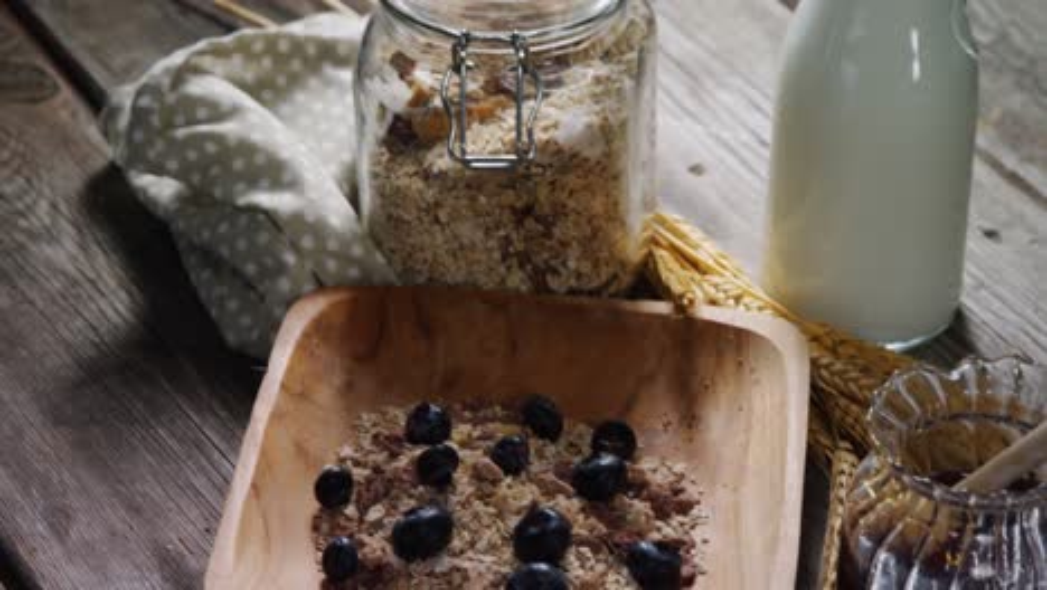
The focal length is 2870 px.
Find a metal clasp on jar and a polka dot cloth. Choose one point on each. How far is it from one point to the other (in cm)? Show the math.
Metal clasp on jar: at (464, 103), depth ~ 103.5 cm
Polka dot cloth: at (251, 166), depth ~ 111.9 cm
Gap across the image ~ 8.7 cm
Depth gap = 111.9 - 103.5 = 8.4 cm
Distance = sqrt(gap across the image**2 + depth gap**2) = sqrt(8.7**2 + 8.4**2) = 12.1 cm
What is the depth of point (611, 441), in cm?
101.7
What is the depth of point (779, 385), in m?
1.027
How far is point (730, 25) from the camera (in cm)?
125.0
